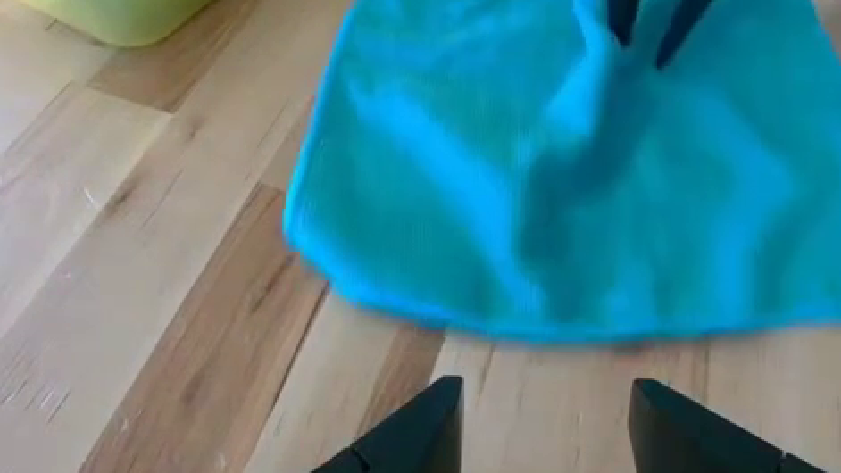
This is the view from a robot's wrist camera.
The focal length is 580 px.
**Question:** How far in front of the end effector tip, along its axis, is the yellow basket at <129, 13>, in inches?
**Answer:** The remaining forward travel before the fingers are even with the yellow basket at <129, 13> is 6.2 inches.

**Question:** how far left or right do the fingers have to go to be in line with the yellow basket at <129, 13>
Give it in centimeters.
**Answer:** The left/right displacement of the yellow basket at <129, 13> relative to the tool tip is 16.0 centimeters to the left.

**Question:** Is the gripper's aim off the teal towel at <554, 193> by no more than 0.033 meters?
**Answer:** Yes.

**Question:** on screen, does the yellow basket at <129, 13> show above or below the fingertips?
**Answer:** The yellow basket at <129, 13> appears above the fingertips in the 2D image.

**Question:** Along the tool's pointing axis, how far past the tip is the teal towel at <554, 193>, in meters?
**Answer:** Ignoring sideways offset, the teal towel at <554, 193> is ahead of the fingertips along the tool axis by 0.135 meters.

